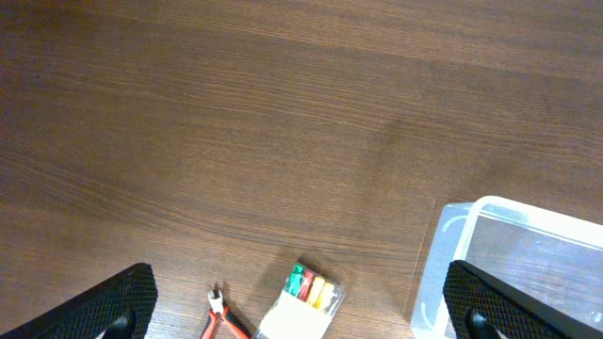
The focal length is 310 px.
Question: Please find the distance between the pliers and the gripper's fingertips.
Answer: My estimate: 32.8 cm.

